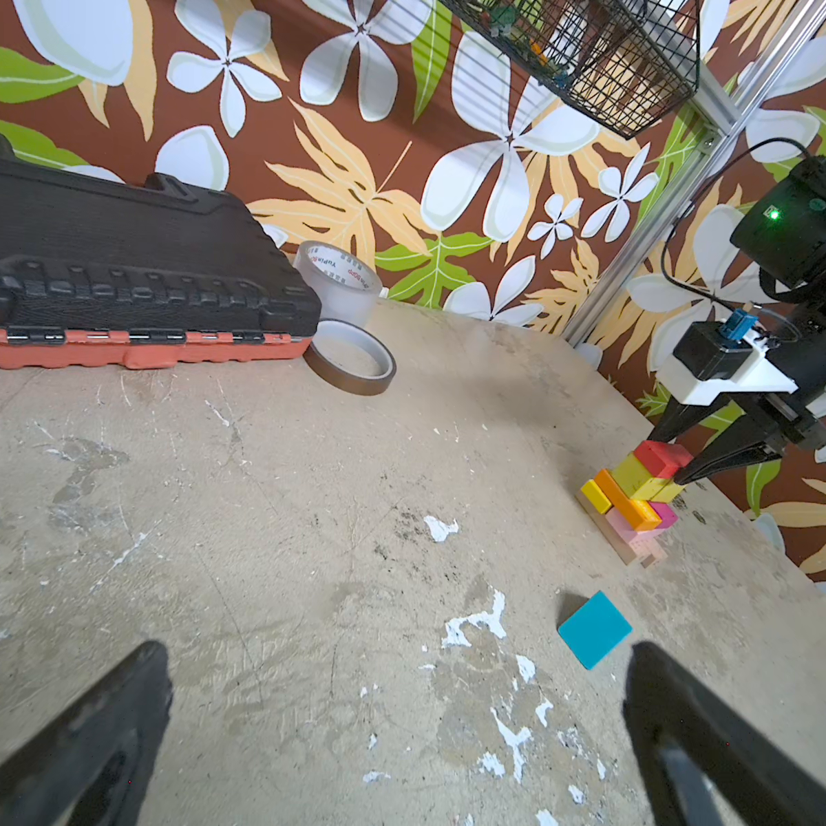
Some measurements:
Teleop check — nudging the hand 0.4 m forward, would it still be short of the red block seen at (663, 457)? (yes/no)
No.
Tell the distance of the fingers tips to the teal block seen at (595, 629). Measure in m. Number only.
0.274
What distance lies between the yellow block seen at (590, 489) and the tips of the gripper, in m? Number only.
0.389
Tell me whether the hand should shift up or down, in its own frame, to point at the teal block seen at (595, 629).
down
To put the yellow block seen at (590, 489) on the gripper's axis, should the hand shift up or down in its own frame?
down
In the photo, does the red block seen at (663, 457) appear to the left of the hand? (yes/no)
No.
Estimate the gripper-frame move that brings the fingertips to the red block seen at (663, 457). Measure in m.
0.232 right, 0.124 down, 0.270 forward
